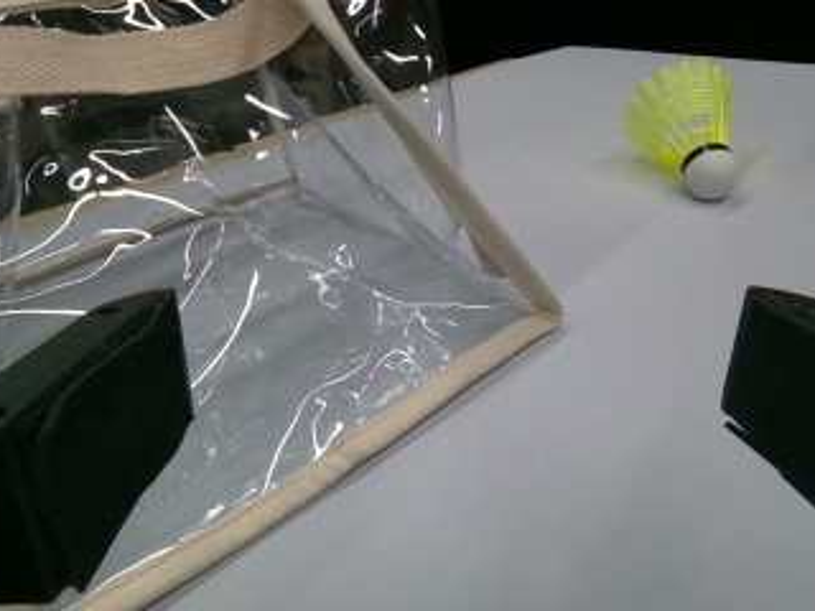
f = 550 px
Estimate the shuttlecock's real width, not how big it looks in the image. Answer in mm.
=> 59 mm.
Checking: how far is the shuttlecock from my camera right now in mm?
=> 316 mm.
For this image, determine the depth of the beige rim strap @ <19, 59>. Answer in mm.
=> 173 mm.
